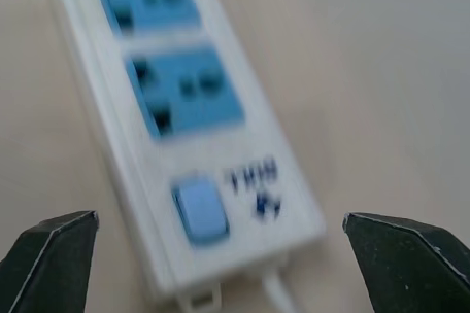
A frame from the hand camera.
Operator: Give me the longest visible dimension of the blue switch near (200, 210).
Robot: That's around 25 mm.
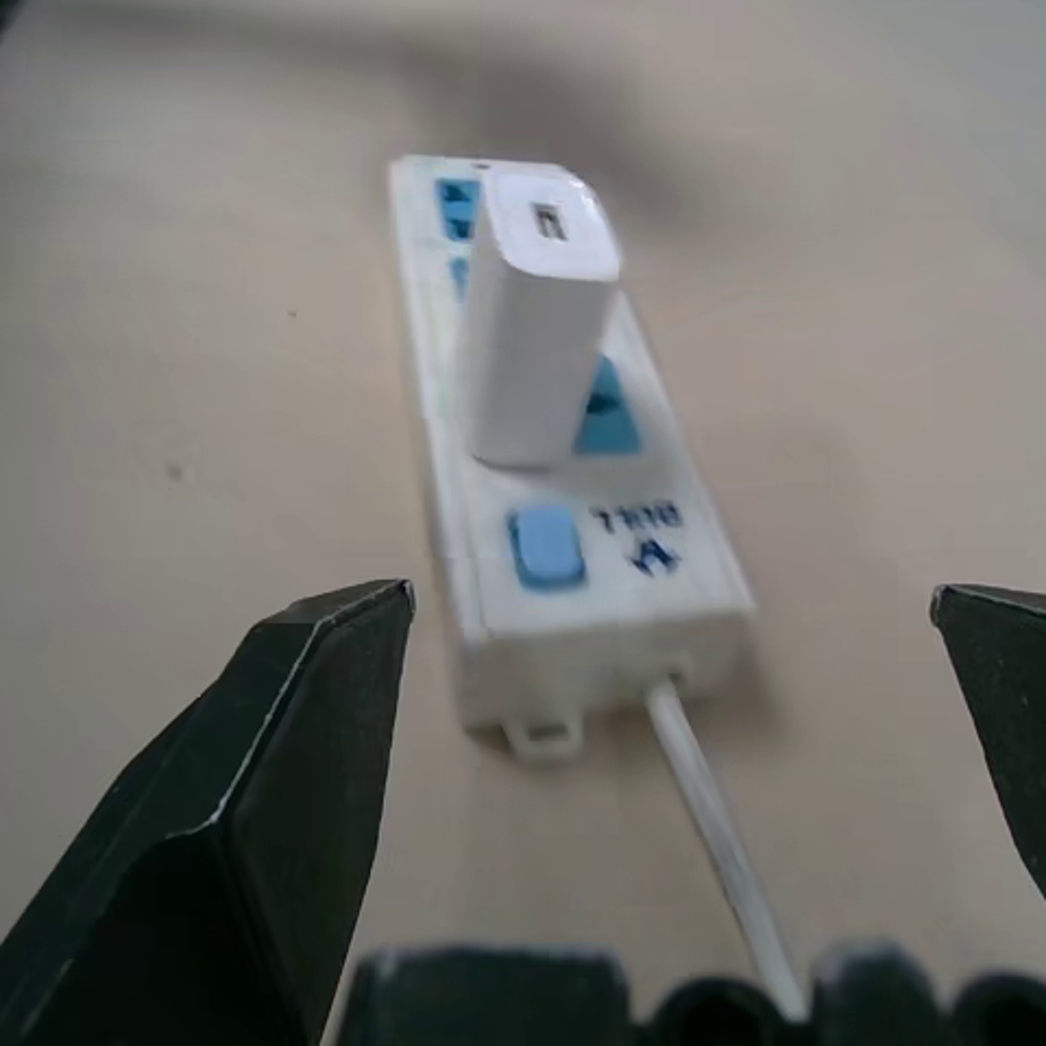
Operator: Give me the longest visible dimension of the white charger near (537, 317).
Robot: That's around 62 mm.
